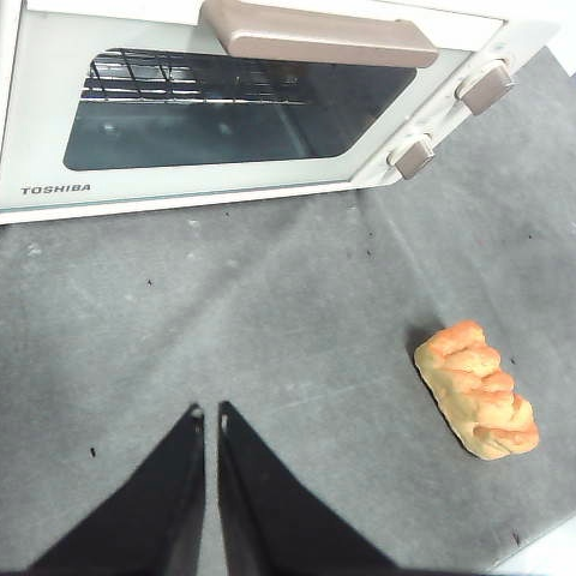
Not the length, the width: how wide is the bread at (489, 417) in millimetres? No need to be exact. 57 mm
